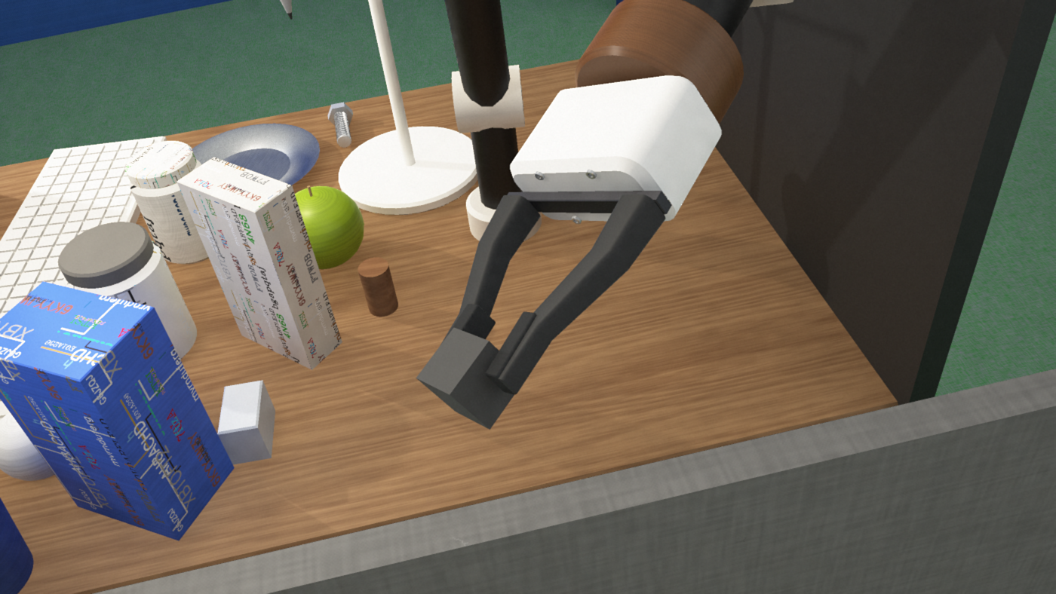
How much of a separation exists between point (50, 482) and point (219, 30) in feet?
9.20

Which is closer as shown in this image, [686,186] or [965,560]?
[686,186]

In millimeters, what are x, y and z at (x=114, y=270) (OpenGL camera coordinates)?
(-316, 20, -682)

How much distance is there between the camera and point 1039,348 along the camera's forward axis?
1.71m

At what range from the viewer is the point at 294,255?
0.68 m

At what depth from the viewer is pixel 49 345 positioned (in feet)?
1.78

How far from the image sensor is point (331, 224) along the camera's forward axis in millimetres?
794

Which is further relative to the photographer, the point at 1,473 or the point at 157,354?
the point at 1,473

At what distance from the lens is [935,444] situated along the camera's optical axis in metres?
0.41

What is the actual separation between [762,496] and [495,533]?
122mm

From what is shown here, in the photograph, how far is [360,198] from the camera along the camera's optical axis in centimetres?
89.8

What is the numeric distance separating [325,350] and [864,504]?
0.46 meters

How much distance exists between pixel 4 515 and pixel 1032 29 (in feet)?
2.22

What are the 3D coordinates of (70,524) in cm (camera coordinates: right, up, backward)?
(-33.1, -16.4, -64.5)

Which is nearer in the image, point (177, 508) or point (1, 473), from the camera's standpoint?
point (177, 508)

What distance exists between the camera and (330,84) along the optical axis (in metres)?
2.78

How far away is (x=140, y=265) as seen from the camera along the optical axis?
0.70 meters
